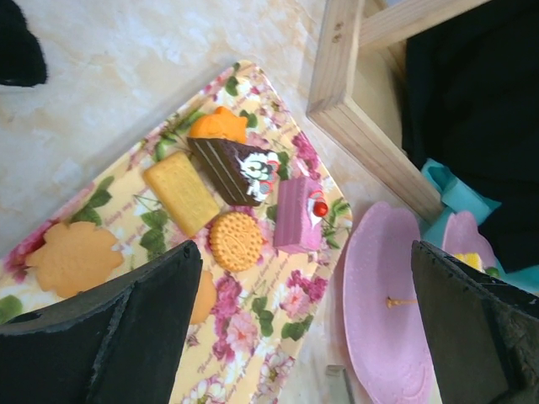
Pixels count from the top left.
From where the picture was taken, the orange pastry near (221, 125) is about 28.8 centimeters away.
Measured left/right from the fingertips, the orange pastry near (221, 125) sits 6.7 centimeters left.
